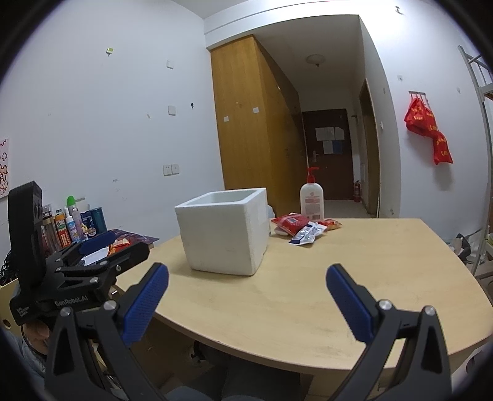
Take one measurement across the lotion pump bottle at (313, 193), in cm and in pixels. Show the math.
Real size ≈ 8.1 cm
Endpoints: (299, 194), (323, 193)
Size in the image = √((323 - 299)² + (194 - 193)²) = 24 px
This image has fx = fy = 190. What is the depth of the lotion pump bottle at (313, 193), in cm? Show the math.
Distance from the camera = focal length · real size / size in the image = 190 · 8.1 / 24 = 64.1 cm
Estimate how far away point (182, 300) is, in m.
0.32
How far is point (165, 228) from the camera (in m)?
1.40
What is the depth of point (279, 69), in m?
2.34
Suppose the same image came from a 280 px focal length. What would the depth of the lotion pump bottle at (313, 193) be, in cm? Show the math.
Distance from the camera = focal length · real size / size in the image = 280 · 8.1 / 24 = 94.5 cm
